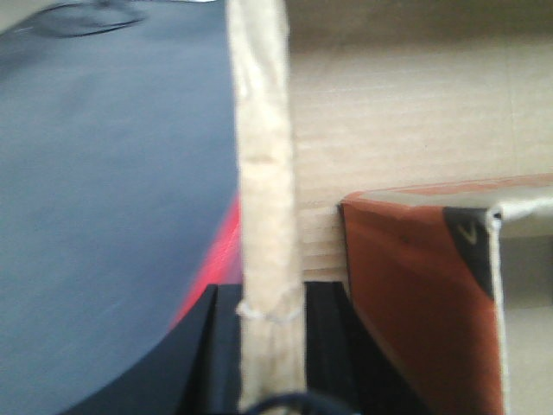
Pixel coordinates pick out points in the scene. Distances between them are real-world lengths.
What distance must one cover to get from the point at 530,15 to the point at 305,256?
19.8cm

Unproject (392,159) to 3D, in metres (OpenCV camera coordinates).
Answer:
(0.074, -0.017, 0.254)

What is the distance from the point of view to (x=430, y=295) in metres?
0.12

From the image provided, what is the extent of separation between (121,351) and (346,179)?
12.07 inches

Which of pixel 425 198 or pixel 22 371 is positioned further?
pixel 22 371

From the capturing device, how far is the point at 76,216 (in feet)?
1.92

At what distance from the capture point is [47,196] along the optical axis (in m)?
0.60

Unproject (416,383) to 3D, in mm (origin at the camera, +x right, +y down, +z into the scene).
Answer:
(53, 70, 154)

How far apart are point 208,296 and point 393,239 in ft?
0.21

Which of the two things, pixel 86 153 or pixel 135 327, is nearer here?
pixel 135 327

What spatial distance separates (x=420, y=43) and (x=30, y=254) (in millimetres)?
504

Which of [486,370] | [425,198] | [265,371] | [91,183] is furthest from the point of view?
[91,183]

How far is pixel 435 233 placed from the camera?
0.376 ft

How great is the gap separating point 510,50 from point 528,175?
0.08 metres

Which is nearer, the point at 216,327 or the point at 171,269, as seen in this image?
the point at 216,327

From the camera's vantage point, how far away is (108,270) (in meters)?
0.51

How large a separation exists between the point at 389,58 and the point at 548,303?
16.4 centimetres

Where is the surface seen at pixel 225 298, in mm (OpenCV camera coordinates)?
(-10, 27, 106)

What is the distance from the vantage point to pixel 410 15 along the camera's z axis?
0.25 meters

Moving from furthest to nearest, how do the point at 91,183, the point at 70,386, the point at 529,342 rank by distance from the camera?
the point at 91,183 → the point at 70,386 → the point at 529,342

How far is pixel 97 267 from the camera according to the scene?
51.4 cm

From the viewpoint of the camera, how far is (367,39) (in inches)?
9.86

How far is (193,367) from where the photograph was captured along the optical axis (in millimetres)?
74
